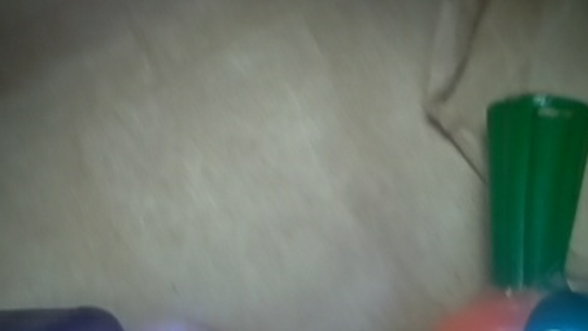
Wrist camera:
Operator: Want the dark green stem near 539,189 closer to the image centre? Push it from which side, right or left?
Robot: right
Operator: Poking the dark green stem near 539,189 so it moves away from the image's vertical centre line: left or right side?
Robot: left
